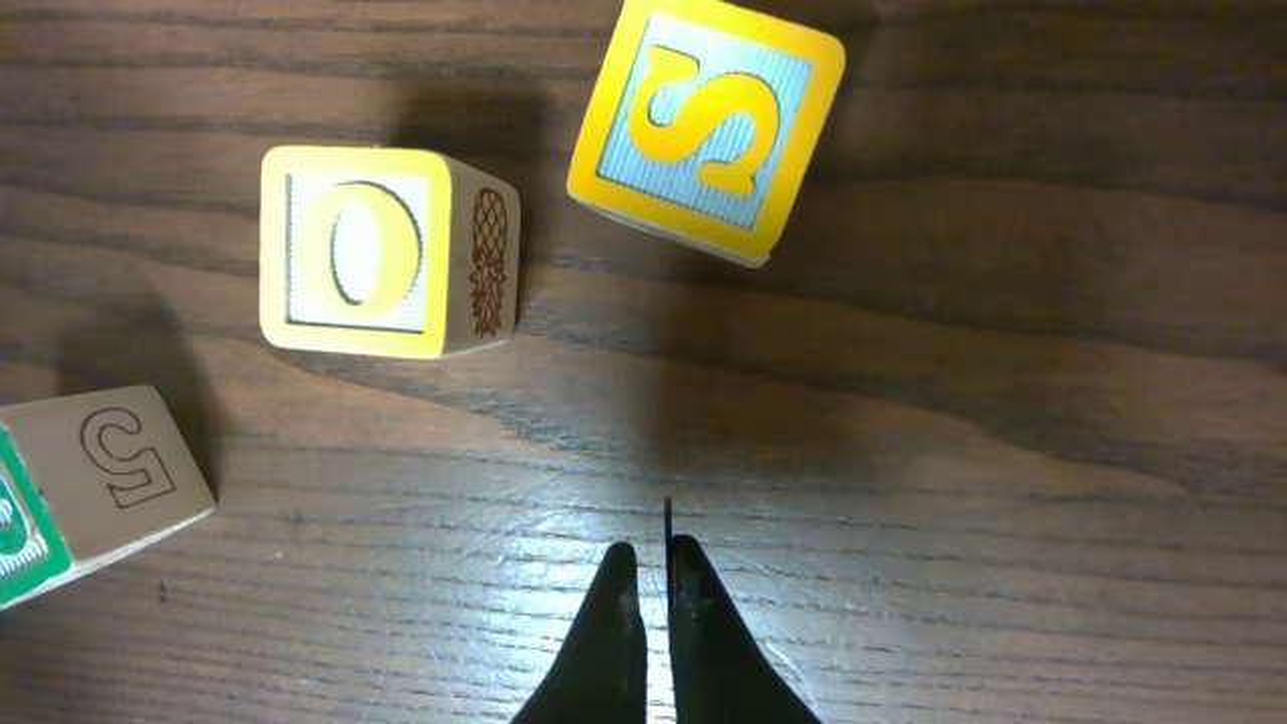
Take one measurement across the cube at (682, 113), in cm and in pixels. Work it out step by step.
True size ≈ 2.9 cm
Endpoints: (596, 84), (809, 157)
Size in pixels = √((809 - 596)² + (157 - 84)²) = 225 px
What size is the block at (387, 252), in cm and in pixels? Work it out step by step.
True size ≈ 3.9 cm
Endpoints: (261, 249), (517, 256)
Size in pixels = √((517 - 261)² + (256 - 249)²) = 256 px
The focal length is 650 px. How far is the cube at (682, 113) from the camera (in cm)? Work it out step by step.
Depth = focal length · true size / size in pixels = 650 · 2.9 / 225 = 8.4 cm
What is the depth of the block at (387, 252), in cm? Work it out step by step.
Depth = focal length · true size / size in pixels = 650 · 3.9 / 256 = 9.9 cm
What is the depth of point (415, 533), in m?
0.130
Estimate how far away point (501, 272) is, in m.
0.112
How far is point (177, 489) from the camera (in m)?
0.129
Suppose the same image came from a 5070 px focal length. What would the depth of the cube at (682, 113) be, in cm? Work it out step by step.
Depth = focal length · true size / size in pixels = 5070 · 2.9 / 225 = 65.3 cm
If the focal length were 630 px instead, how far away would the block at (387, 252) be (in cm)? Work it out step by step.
Depth = focal length · true size / size in pixels = 630 · 3.9 / 256 = 9.6 cm
